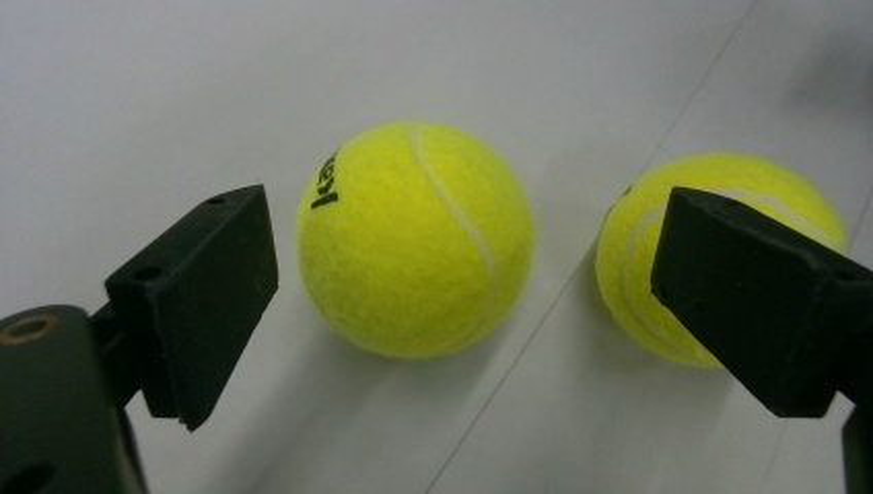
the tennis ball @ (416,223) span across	2 inches
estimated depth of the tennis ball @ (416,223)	4 inches
